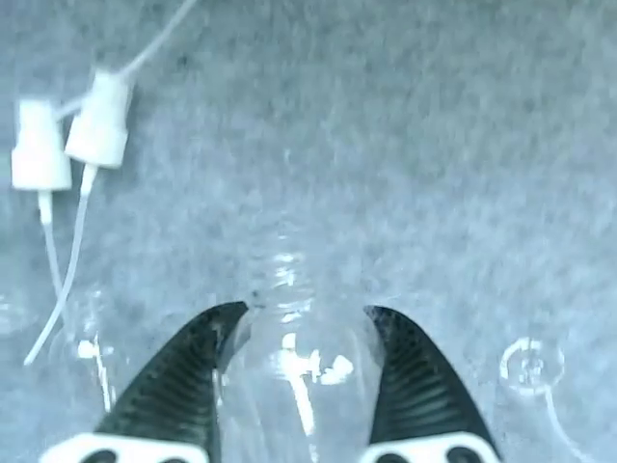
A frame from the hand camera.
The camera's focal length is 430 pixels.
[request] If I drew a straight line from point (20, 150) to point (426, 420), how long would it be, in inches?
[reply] 8 inches
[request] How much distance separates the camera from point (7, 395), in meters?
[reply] 0.24 meters
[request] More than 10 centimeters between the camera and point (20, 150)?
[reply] Yes
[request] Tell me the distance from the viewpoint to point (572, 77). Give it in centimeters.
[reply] 20 centimeters
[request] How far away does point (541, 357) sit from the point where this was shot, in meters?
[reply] 0.24 meters
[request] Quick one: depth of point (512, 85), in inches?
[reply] 8 inches
